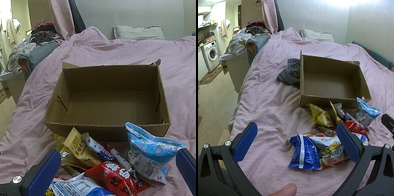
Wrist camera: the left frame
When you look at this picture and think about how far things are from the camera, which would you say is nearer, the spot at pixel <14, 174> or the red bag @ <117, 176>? The red bag @ <117, 176>
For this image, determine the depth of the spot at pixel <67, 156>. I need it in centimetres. Approx. 24.9 centimetres
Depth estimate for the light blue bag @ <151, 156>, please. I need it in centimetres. Approx. 19.5 centimetres
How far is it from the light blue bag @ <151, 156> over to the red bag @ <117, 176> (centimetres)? Approx. 6.3 centimetres
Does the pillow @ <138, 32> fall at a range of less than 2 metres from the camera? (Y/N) Y
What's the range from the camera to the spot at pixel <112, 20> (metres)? Approx. 1.572 metres
